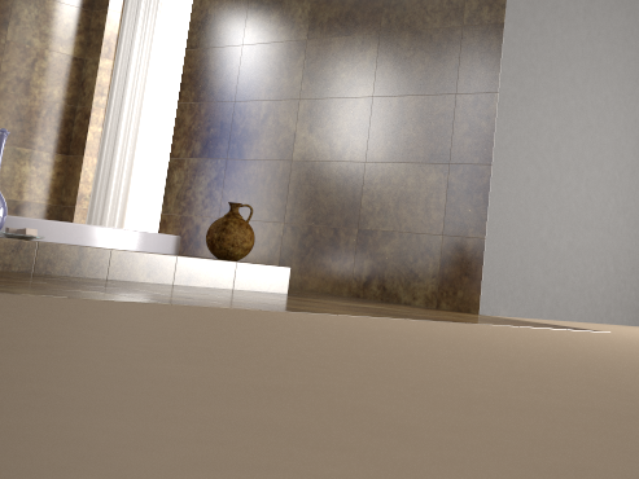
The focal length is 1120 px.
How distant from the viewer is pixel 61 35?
26.5ft

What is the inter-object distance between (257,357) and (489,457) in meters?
0.83

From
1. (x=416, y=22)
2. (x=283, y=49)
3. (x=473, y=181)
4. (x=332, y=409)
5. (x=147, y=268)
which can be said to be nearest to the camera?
(x=332, y=409)

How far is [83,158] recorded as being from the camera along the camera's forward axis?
26.4 feet

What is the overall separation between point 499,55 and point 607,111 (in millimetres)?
1001

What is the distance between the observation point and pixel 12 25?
7.80 m

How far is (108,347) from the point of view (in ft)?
5.89

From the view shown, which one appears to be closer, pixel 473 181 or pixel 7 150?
pixel 473 181

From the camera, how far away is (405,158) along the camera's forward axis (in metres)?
5.86

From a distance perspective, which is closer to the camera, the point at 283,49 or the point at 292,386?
the point at 292,386

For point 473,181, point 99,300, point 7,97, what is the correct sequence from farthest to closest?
point 7,97 → point 473,181 → point 99,300

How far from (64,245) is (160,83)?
3824 millimetres

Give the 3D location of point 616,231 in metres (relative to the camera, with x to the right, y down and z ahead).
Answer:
(1.65, -0.05, 6.25)

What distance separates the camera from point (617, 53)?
619cm

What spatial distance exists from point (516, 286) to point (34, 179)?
3.87m

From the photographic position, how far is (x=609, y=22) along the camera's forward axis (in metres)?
6.13

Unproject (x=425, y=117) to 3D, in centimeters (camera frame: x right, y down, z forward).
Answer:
(55, -63, 578)

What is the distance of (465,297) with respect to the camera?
550cm

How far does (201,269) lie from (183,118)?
243 centimetres

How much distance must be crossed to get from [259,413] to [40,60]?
715cm

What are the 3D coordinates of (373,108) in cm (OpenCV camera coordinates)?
(29, -71, 605)

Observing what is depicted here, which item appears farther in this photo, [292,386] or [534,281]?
[534,281]

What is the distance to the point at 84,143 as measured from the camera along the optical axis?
8068 mm
